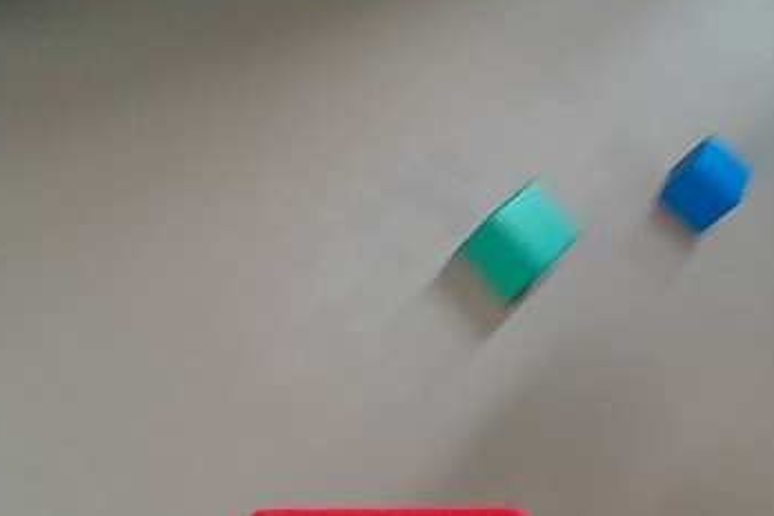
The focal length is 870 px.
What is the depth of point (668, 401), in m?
0.621
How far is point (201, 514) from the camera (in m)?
0.413
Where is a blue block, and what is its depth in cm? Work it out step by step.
Location: (703, 187)
Edge pixels: (676, 215), (734, 157)
Size in pixels = sqrt((734 - 676)^2 + (215 - 157)^2) = 82 px
Physical size: about 6.5 cm
Distance from the camera = focal length * physical size / size in pixels = 870 * 6.5 / 82 = 69.0 cm
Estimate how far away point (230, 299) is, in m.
0.472
